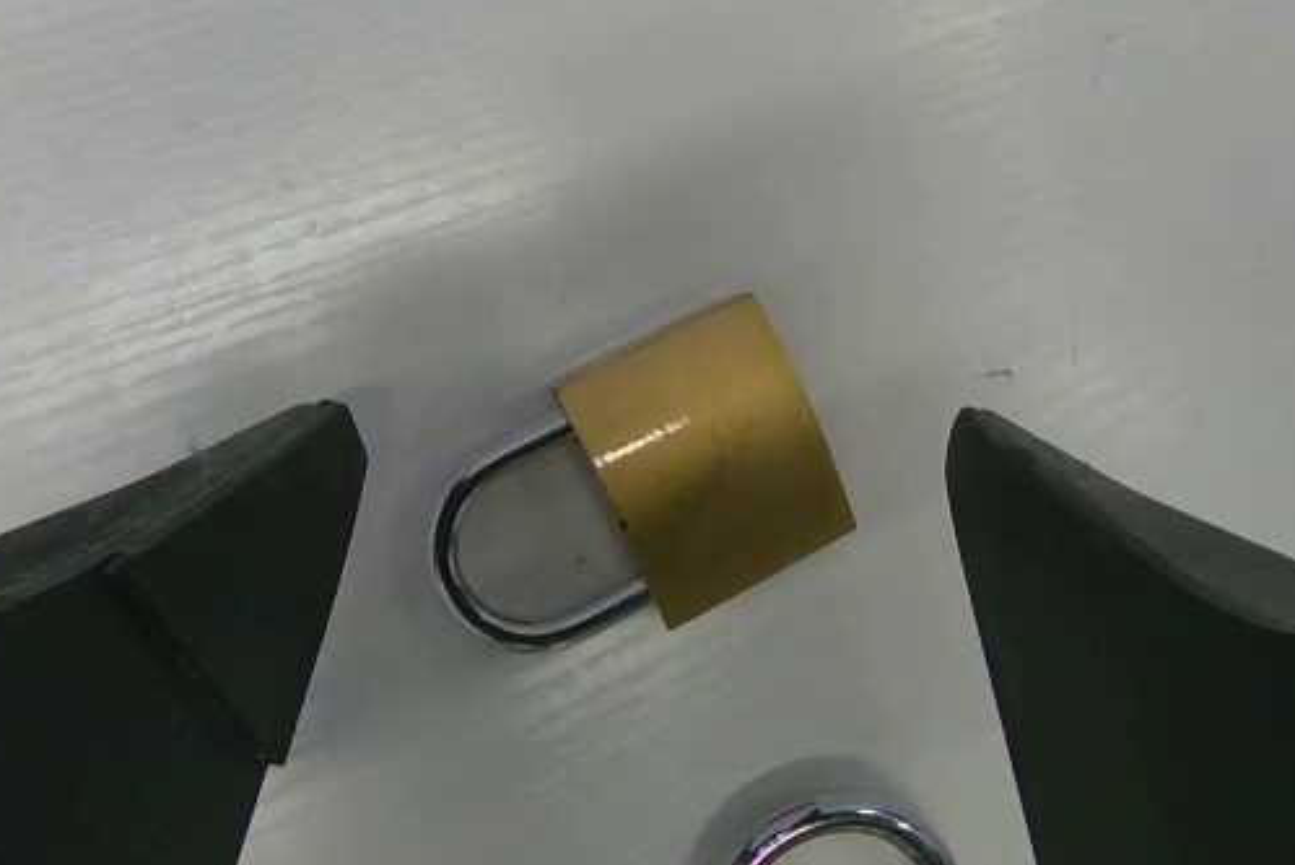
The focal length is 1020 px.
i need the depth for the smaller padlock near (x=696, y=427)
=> 18 cm.
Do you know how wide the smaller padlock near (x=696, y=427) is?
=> 5 cm.
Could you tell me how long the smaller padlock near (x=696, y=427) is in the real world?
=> 7 cm.
